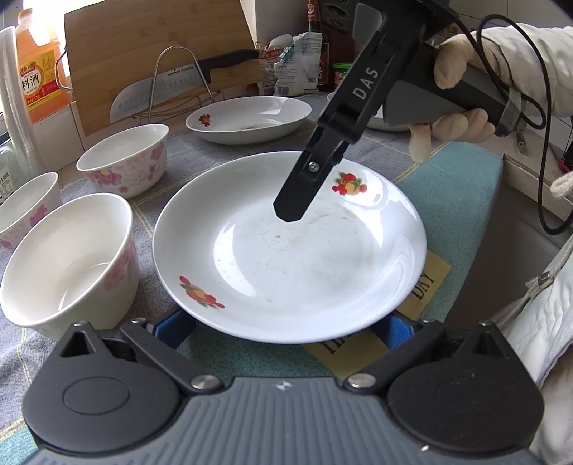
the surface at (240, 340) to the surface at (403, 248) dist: 110 millimetres
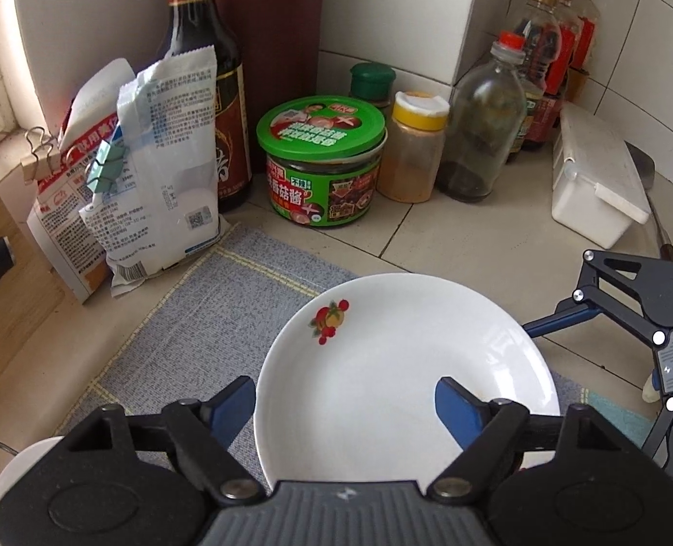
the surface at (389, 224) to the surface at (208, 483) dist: 279 millimetres
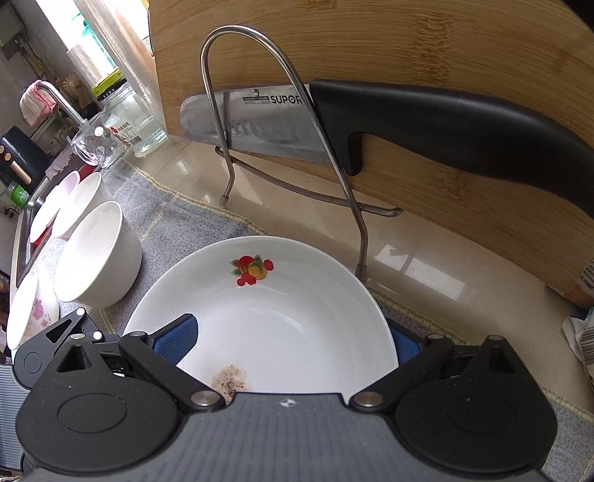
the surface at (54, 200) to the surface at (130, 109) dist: 457 millimetres
